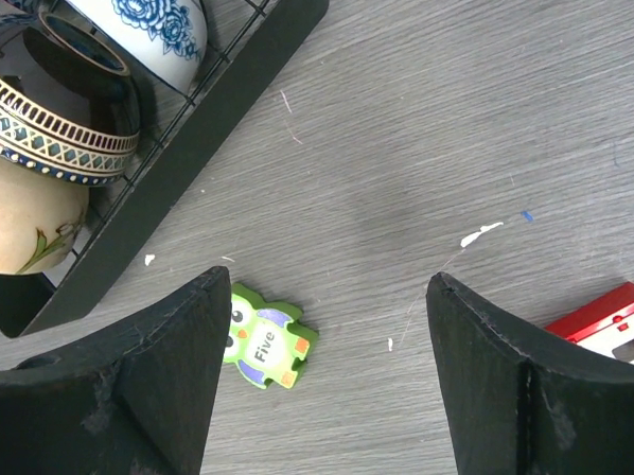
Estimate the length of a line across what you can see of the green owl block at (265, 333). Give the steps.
True size ≈ 5.5 cm
Edge pixels: (247, 379), (278, 302)
Size in the image = √((278 − 247)² + (379 − 302)²) = 83 px
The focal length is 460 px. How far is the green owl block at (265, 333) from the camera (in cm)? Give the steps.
Distance from the camera = focal length × true size ÷ size in the image = 460 × 5.5 ÷ 83 = 30.5 cm
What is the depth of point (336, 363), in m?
0.304
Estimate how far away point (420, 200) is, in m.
0.282
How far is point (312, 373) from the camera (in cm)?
31.0
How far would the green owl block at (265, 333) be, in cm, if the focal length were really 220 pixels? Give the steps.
Distance from the camera = focal length × true size ÷ size in the image = 220 × 5.5 ÷ 83 = 14.6 cm
